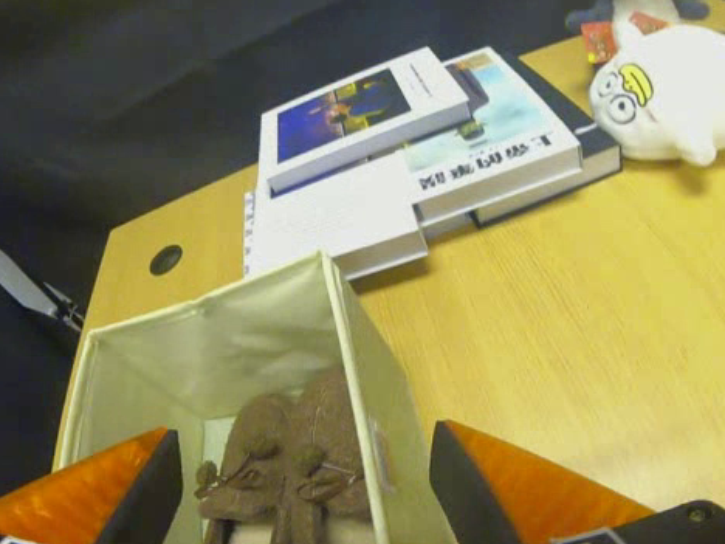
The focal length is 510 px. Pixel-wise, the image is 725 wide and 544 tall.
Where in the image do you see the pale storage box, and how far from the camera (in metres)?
(231, 358), 0.373 metres

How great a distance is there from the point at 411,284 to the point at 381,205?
8.9 centimetres

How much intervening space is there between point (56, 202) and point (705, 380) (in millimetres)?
1009

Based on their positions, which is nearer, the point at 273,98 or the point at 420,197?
the point at 420,197

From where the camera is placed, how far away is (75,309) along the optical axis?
3.403ft

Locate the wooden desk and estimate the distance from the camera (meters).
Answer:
(693,329), 0.343 meters

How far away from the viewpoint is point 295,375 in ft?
1.299

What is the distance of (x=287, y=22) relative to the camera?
2.183 ft

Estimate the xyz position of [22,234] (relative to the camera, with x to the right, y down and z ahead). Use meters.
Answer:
(-0.685, -0.077, 0.863)

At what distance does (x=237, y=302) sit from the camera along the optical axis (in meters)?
0.330

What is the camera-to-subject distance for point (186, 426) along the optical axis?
39.8 cm

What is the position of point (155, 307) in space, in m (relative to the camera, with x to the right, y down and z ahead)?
(-0.264, 0.056, 0.615)

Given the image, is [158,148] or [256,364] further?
[158,148]

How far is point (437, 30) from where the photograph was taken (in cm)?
70.7

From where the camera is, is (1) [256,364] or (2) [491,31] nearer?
(1) [256,364]

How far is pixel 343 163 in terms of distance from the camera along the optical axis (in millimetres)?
523

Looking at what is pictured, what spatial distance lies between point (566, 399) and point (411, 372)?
132 mm

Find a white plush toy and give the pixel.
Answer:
(680, 96)

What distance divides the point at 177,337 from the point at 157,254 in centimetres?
39.0

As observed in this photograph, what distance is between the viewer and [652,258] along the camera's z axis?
396 mm
